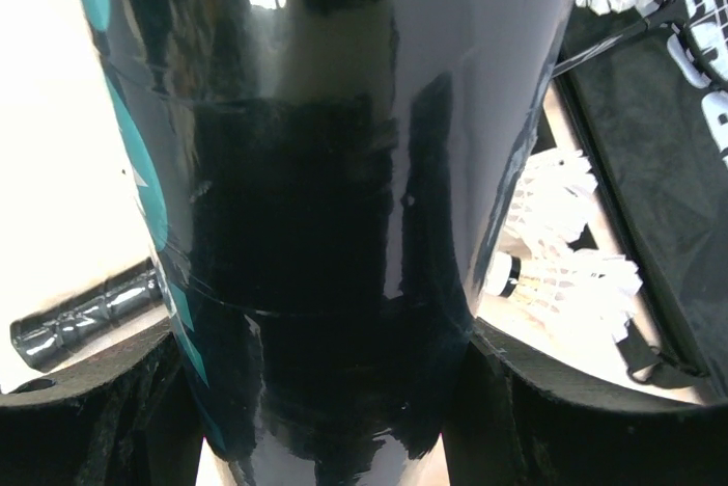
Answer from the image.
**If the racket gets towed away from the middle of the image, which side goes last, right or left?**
Left

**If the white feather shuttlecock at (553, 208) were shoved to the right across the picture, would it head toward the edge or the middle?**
The edge

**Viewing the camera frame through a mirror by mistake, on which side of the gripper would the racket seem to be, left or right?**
Left

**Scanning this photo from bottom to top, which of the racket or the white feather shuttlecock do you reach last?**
The racket

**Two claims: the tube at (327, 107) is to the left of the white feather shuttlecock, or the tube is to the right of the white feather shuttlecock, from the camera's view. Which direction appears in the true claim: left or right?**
Left

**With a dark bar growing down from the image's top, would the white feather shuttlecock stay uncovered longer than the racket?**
Yes

